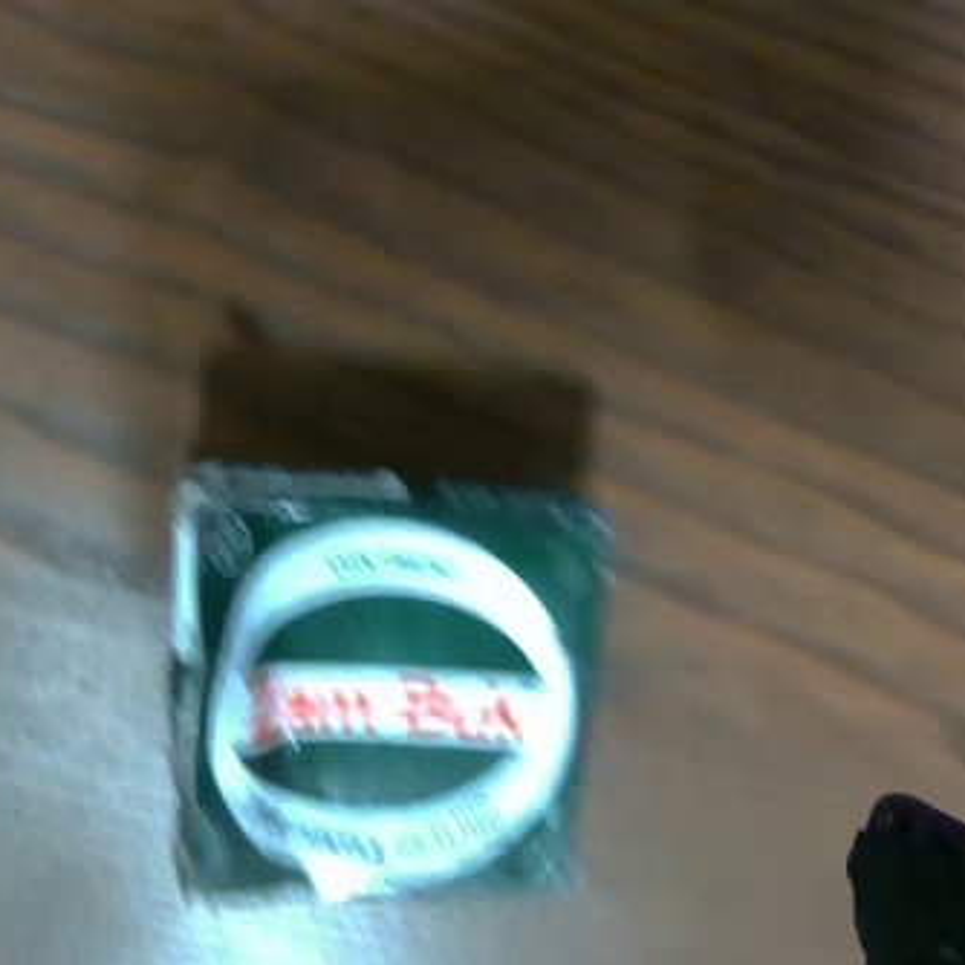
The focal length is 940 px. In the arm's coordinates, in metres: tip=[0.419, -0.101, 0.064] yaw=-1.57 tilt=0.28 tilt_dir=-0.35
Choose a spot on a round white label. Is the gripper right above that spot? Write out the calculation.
Round white label: pixel (362, 847)
Where the gripper would land: (357, 704)
Error right in the picture ≈ 0.001 m
Error up in the picture ≈ -0.022 m
Picture right, in the arm's axes = (cos(yaw), sin(yaw)) = (cos(-1.57), sin(-1.57)) = (0.001, -1.000)
Picture up, in the arm's axes = (-sin(yaw), cos(yaw)) = (1.000, 0.001)
Move = error right * picture right + error up * picture up = 0.001 * (0.001, -1.000) + (-0.022) * (1.000, 0.001) = (-0.022, -0.001) m
Target = tip + move = (0.419, -0.101) + (-0.022, -0.001) = (0.397, -0.102) m
Length of the move = sqrt((-0.022)^2 + (-0.001)^2) = 0.022 m
Lined up (within 0.02 m)? 0.022 >= 0.02, so no
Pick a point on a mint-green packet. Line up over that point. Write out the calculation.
Mint-green packet: pixel (388, 596)
Where the gripper would land: (357, 704)
Error right in the picture ≈ 0.004 m
Error up in the picture ≈ 0.016 m
Picture right, in the arm's axes = (cos(yaw), sin(yaw)) = (cos(-1.57), sin(-1.57)) = (0.001, -1.000)
Picture up, in the arm's axes = (-sin(yaw), cos(yaw)) = (1.000, 0.001)
Move = error right * picture right + error up * picture up = 0.004 * (0.001, -1.000) + 0.016 * (1.000, 0.001) = (0.016, -0.004) m
Target = tip + move = (0.419, -0.101) + (0.016, -0.004) = (0.435, -0.105) m
Length of the move = sqrt(0.016^2 + (-0.004)^2) = 0.016 m
Lined up before moving (within 0.02 m)? 0.016 < 0.02, so yes
